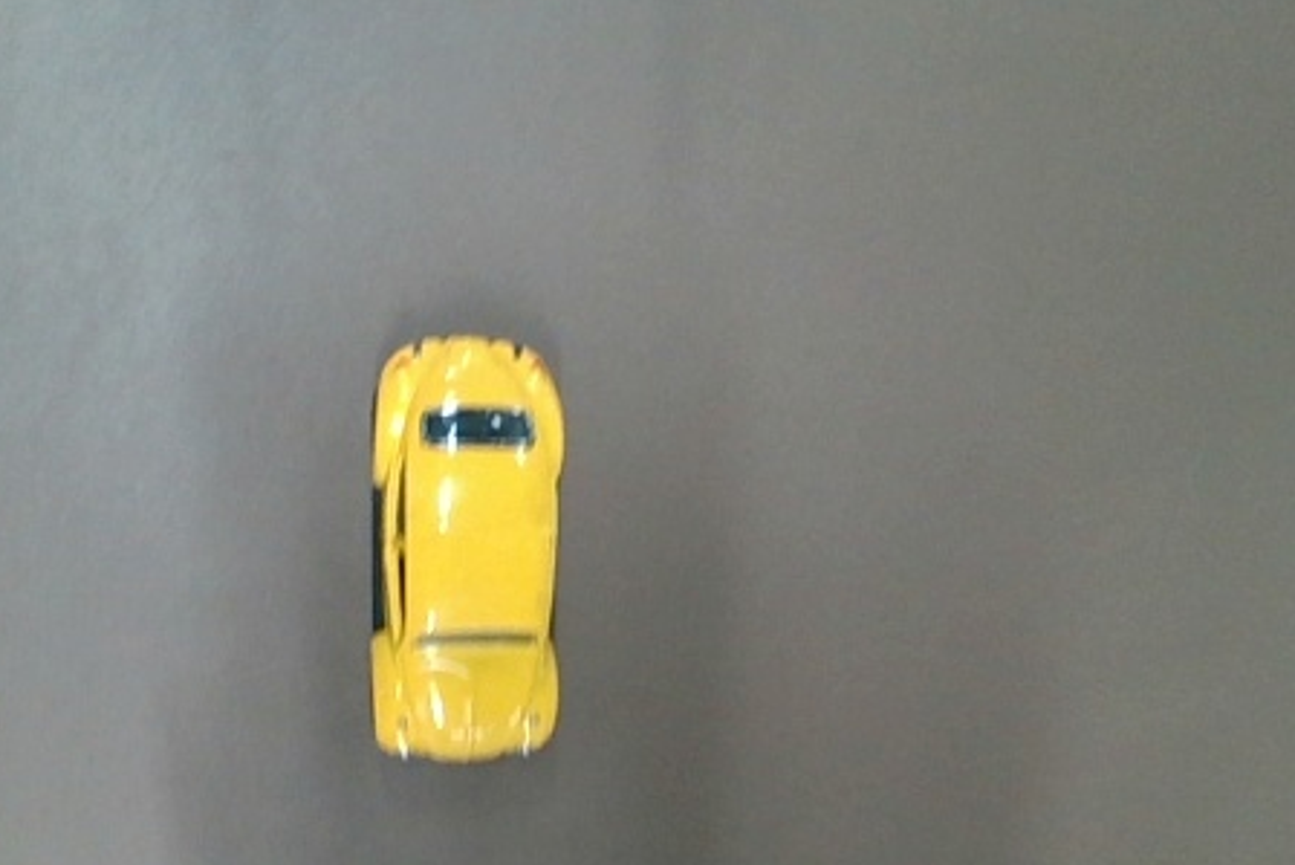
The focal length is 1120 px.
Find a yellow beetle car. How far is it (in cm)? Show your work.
Location: (466, 409)
Opposite edges: (465, 759), (470, 337)
Size in pixels = √((470 − 465)² + (759 − 337)²) = 422 px
Actual size ≈ 10.5 cm
Depth = focal length × actual size ÷ size in pixels = 1120 × 10.5 ÷ 422 = 27.9 cm
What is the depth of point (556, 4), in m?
0.271
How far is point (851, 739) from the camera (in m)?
0.324
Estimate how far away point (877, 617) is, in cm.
31.8
